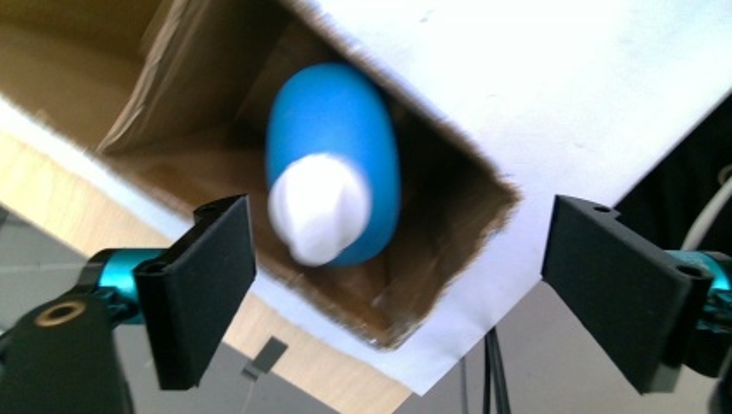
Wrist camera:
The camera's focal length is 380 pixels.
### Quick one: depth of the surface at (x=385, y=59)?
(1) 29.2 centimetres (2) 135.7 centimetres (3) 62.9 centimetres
1

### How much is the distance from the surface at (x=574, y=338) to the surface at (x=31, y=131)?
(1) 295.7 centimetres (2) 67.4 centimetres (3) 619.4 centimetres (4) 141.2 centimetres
4

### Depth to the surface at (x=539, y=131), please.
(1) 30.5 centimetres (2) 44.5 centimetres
1

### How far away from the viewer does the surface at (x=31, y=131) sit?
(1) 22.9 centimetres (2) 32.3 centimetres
2

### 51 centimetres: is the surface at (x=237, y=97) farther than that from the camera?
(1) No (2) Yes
1

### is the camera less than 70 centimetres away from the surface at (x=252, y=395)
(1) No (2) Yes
1

